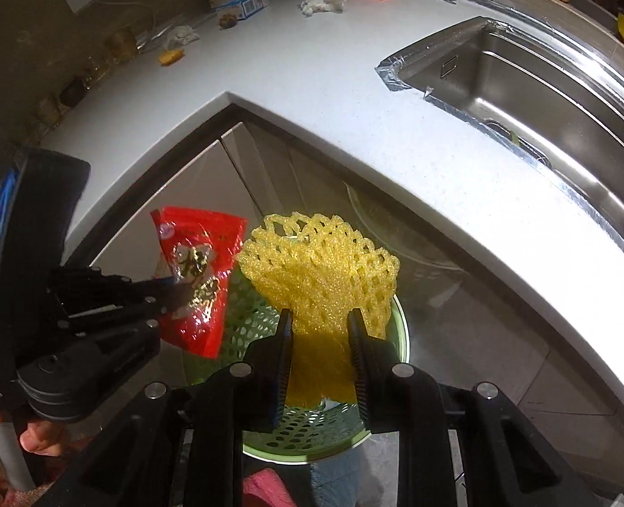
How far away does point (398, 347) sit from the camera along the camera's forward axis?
0.27 meters

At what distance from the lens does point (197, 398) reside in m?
0.07

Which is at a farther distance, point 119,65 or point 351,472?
point 351,472

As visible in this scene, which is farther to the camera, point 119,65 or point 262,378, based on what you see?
point 119,65

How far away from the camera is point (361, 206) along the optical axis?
0.26 meters

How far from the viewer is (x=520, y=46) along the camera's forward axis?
292 millimetres

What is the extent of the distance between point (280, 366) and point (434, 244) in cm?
16.3

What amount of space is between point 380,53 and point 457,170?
0.18 meters

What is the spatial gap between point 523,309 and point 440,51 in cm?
32.3

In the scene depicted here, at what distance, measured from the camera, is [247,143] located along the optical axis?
33.7cm

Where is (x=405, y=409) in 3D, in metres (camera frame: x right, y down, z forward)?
(0.025, 0.042, 0.064)

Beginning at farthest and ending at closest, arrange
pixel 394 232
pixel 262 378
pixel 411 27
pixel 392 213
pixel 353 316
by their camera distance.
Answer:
pixel 411 27 → pixel 394 232 → pixel 392 213 → pixel 353 316 → pixel 262 378

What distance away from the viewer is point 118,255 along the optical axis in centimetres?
28.8

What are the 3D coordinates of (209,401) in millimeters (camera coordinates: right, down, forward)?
(-28, 40, 64)

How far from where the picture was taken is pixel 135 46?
1.482ft

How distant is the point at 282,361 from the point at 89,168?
346 millimetres

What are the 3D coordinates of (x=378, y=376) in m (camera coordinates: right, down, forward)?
(0.020, 0.037, 0.076)

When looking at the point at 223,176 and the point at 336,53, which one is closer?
the point at 336,53

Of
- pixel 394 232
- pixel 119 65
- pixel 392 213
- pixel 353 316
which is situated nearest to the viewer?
pixel 353 316

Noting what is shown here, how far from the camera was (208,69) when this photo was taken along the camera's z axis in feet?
0.96

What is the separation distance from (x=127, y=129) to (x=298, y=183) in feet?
0.78

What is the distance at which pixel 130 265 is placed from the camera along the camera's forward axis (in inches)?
12.17

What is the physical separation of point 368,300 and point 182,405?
3.62 inches
